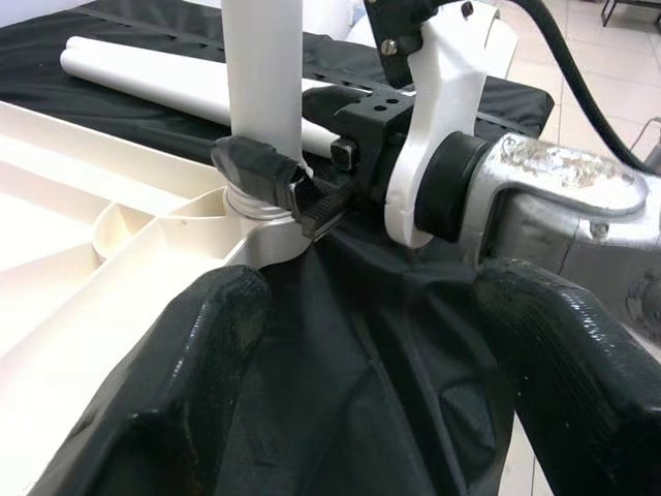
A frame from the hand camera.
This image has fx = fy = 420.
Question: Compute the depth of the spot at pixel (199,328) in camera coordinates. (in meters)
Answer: about 0.067 m

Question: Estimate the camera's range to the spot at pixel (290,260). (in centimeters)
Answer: about 24.1 cm

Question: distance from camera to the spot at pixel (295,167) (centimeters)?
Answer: about 17.4 cm

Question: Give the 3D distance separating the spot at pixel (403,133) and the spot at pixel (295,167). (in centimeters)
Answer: about 4.7 cm

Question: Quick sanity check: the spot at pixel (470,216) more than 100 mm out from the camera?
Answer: yes

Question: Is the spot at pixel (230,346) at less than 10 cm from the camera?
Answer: yes

